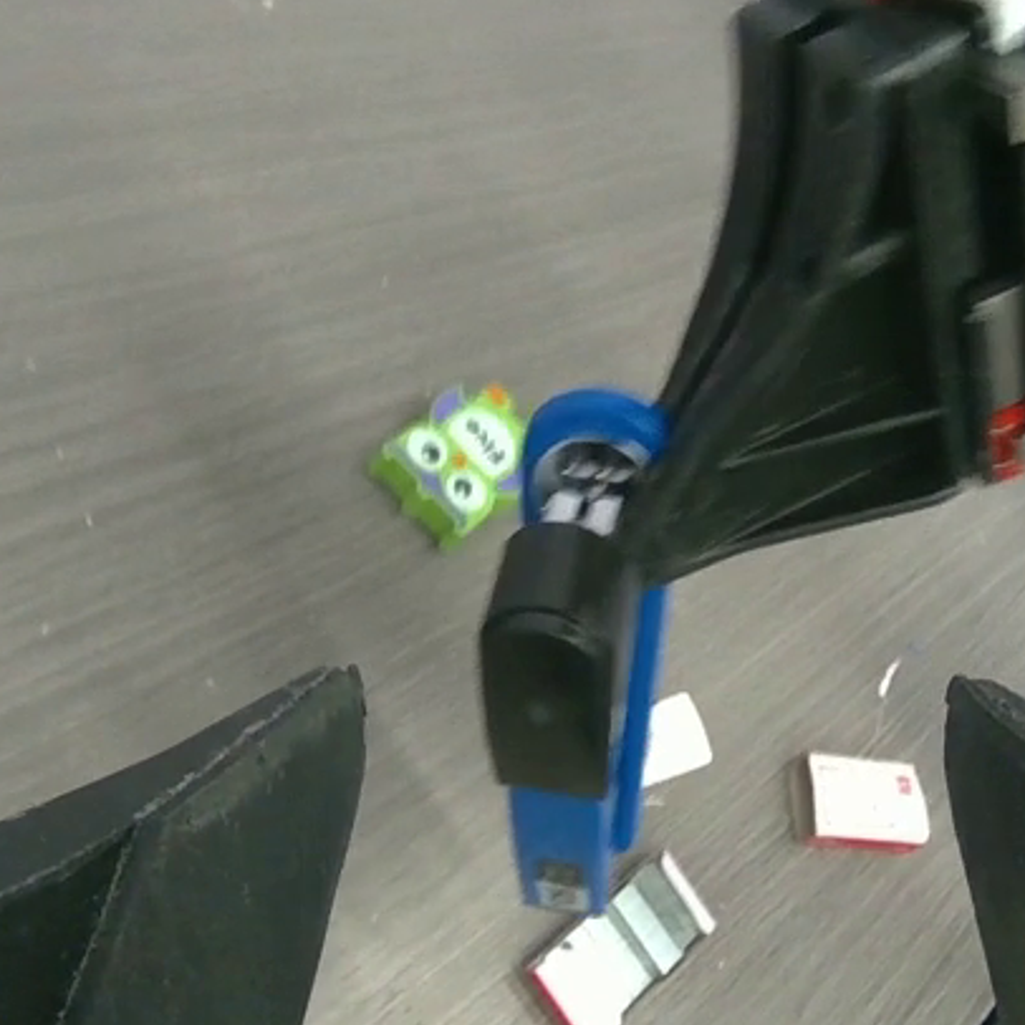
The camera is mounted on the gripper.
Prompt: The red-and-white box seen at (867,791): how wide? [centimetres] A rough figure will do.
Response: roughly 4 centimetres

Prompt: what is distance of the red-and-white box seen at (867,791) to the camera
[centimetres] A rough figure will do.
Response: Estimated at 50 centimetres.

